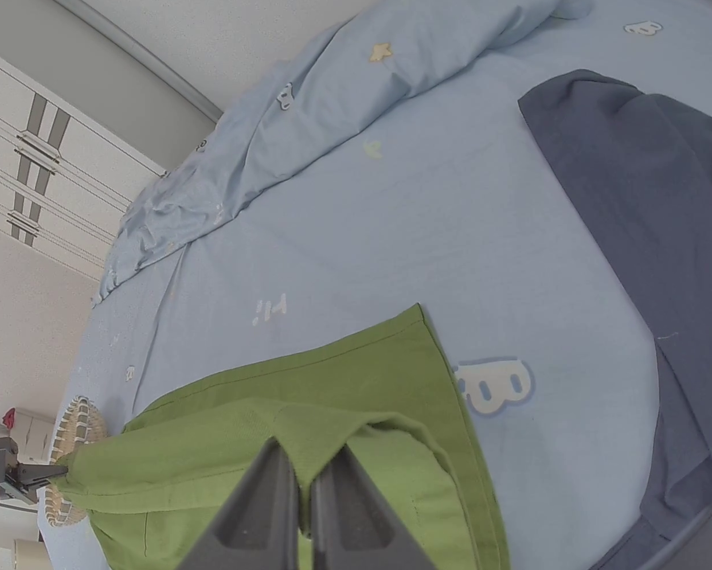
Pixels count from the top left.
**what depth is pixel (164, 280) at
[cm]**
55.0

**Pixel (460, 272) is how far from the camera? [cm]**
22.2

**Which is nearer to us in this shot, pixel (268, 184) or pixel (362, 374)?**
pixel (362, 374)

**Depth to pixel (129, 340), please. [cm]**
53.3

